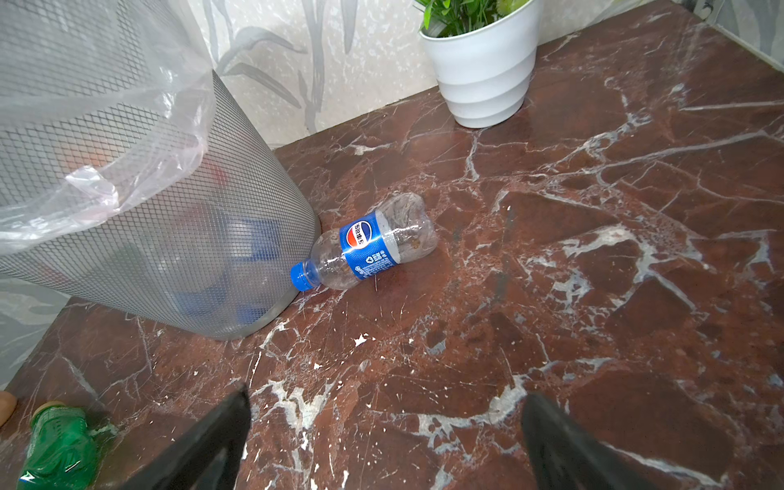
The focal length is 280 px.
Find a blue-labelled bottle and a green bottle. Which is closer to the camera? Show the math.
Blue-labelled bottle: at (393, 237), depth ≈ 25.5 cm
Green bottle: at (61, 465), depth ≈ 29.1 cm
Compare the depths: 25.5 < 29.1
Closer: blue-labelled bottle
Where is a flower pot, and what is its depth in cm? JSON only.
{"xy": [483, 62], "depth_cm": 28.4}
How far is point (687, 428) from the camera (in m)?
0.16
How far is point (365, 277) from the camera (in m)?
0.28
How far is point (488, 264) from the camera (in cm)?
25.8
